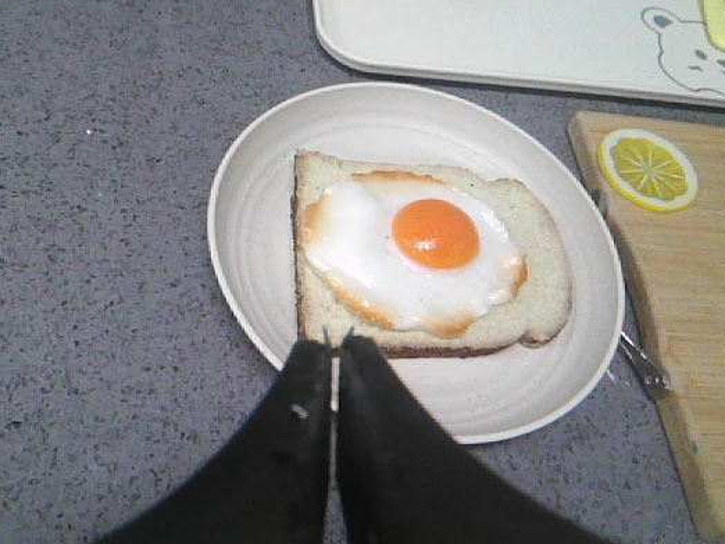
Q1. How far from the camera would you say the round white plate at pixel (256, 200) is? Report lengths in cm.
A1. Maybe 33.1 cm.

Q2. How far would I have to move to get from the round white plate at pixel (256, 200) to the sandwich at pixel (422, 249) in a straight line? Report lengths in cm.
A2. approx 8.5 cm

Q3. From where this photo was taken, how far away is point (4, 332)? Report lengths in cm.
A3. 27.3 cm from the camera.

